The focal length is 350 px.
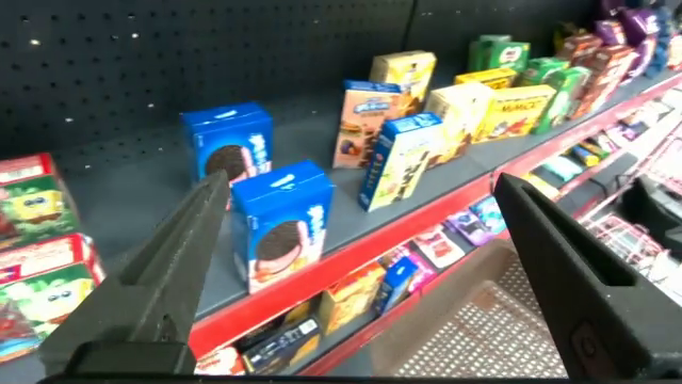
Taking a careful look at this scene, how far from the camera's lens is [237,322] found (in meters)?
0.414

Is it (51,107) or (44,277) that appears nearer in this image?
(44,277)

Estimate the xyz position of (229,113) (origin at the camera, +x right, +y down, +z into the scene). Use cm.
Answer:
(-13.9, -9.8, 44.5)

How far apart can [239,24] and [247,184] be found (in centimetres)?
31.3

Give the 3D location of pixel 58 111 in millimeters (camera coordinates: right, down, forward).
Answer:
(-377, -106, 467)

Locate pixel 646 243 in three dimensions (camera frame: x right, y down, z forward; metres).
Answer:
(1.703, 0.296, 1.906)

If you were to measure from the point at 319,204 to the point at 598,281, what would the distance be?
1.022 ft

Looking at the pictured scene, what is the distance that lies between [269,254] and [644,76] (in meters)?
1.574

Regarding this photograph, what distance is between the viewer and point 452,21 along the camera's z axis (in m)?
0.804

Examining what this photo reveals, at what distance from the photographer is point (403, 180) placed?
0.534m

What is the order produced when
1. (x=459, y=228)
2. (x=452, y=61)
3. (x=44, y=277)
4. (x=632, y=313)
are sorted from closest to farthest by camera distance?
(x=632, y=313) → (x=44, y=277) → (x=452, y=61) → (x=459, y=228)

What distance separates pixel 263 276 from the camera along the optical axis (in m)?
0.407

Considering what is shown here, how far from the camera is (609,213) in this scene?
202.6 cm

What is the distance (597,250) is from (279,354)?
2.408 ft

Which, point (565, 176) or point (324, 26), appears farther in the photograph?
point (565, 176)

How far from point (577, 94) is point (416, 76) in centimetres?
44.8

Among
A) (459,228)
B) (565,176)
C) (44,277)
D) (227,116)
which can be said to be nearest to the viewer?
(44,277)

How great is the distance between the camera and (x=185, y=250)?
8.6 centimetres

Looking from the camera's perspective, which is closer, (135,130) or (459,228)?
(135,130)

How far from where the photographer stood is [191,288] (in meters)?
0.091

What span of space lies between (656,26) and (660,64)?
0.636 feet

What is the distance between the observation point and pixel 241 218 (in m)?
0.345

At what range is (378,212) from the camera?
0.551m
